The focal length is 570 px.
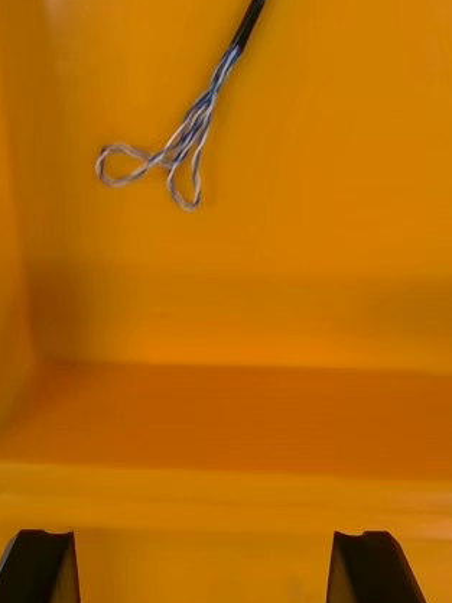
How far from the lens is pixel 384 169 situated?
0.22 m

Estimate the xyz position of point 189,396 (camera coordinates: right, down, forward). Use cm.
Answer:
(-1.6, 4.1, 25.0)

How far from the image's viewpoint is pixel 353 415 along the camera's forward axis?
0.790 ft

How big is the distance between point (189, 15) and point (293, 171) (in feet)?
0.23

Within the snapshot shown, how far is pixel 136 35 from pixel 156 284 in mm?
101

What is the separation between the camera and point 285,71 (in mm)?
209

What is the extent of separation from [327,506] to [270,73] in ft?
0.53

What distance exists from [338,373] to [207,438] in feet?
0.24

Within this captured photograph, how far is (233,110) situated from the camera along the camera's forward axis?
21.6cm

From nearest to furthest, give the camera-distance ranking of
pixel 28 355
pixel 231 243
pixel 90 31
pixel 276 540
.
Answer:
1. pixel 90 31
2. pixel 231 243
3. pixel 28 355
4. pixel 276 540

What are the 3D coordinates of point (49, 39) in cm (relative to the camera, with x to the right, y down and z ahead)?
(-6.6, -9.8, 20.6)

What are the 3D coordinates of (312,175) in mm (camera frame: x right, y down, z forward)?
(34, -50, 226)

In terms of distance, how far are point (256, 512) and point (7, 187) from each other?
0.531ft

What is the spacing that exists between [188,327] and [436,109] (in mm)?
136

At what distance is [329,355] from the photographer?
0.26 metres

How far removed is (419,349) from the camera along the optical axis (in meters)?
0.26

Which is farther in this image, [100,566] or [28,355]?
[100,566]

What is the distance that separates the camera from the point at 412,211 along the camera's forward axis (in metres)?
0.23

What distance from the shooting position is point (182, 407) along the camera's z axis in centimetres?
24.3

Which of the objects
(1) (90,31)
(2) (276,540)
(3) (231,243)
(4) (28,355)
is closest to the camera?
(1) (90,31)

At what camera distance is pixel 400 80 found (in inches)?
8.25

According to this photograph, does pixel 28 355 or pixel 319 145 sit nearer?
pixel 319 145
